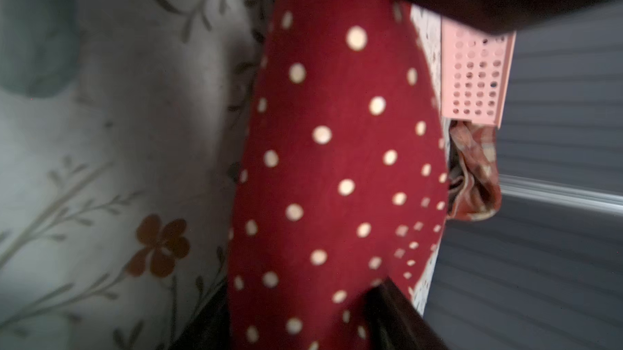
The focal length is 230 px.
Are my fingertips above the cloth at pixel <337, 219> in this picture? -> no
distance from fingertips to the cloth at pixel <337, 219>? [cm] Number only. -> 5.4
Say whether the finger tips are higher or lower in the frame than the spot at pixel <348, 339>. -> higher
